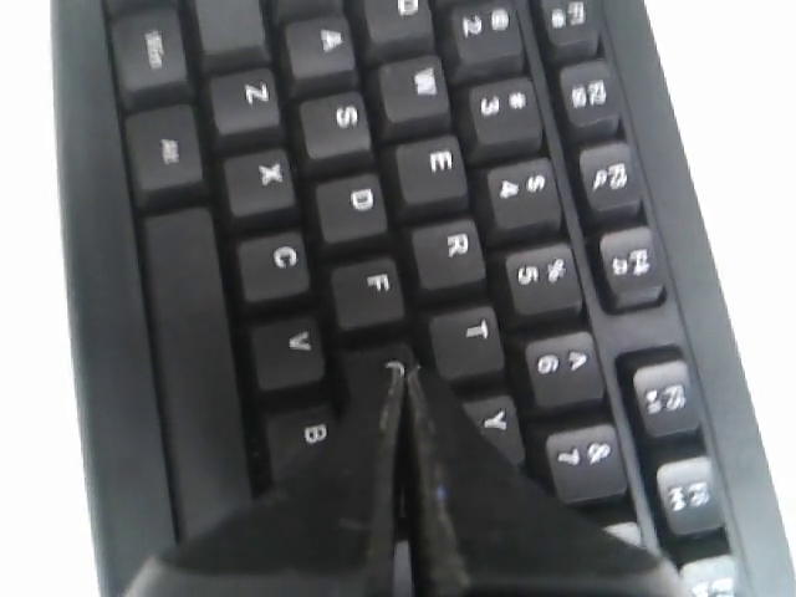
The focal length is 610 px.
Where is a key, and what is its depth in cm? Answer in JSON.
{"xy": [200, 401], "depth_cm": 13.1}
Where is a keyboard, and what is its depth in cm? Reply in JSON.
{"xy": [307, 183], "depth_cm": 13.8}
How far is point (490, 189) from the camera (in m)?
0.135
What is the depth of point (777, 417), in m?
0.148
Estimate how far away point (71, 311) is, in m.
0.141
